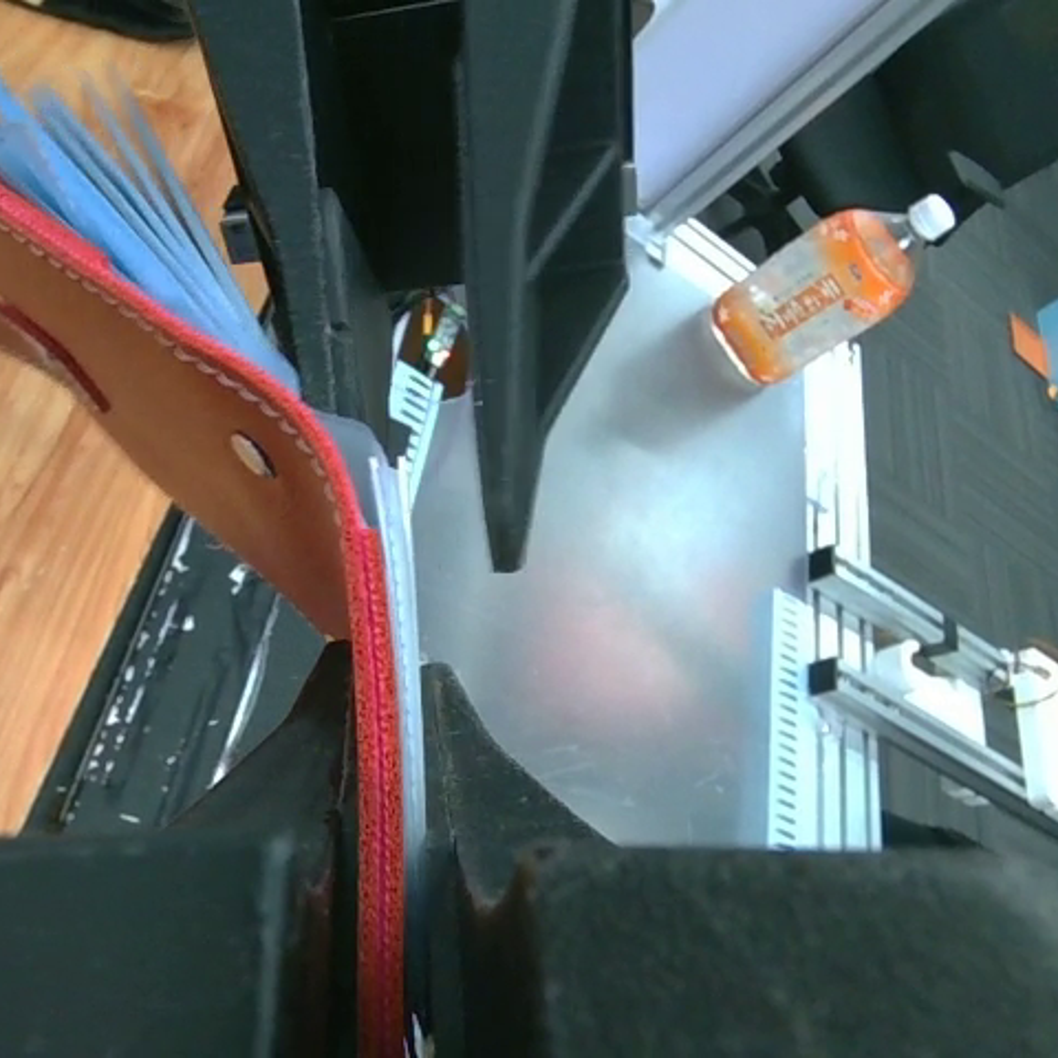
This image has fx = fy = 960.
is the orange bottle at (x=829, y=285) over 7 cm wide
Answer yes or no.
Yes

